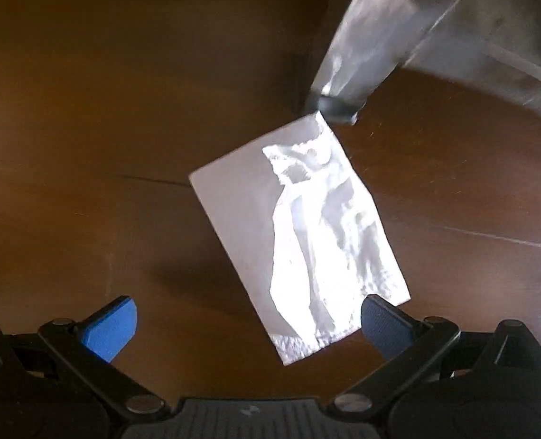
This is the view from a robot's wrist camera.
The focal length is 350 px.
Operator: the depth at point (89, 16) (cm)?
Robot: About 18.5 cm.
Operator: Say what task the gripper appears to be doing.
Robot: The gripper seems to be positioned to pick up a flat item lying on the surface below it.
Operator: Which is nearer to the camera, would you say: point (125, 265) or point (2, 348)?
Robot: Point (2, 348).
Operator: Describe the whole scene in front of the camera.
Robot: A dark gripper with two blue-padded fingers is seen from above a dark brown wooden surface. Between and beyond the fingers lies a flat, pale rectangular item, partly covered by something shiny and crinkled. A blurry grey, metallic-looking structure is at the top right.
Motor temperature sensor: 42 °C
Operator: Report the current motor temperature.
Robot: 42 °C
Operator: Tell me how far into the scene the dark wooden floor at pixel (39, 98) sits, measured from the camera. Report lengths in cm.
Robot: About 18.5 cm.
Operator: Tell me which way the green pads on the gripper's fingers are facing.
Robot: The pads on the gripper's fingers are blue rather than green, and they face inward toward each other.
